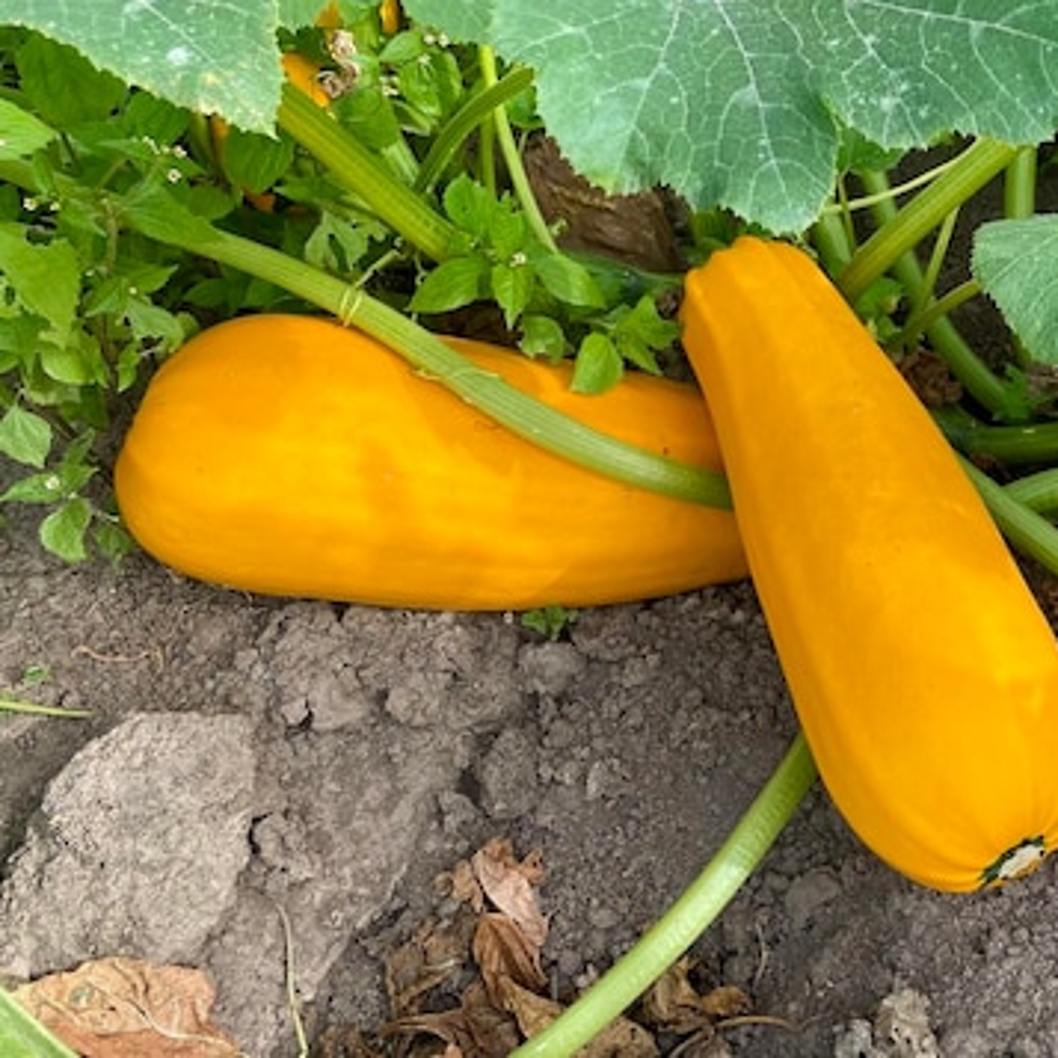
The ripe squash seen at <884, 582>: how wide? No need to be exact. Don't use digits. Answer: nine centimetres
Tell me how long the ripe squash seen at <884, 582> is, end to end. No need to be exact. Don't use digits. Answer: twenty-four centimetres
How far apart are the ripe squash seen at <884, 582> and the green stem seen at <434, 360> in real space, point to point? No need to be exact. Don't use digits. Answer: nineteen centimetres
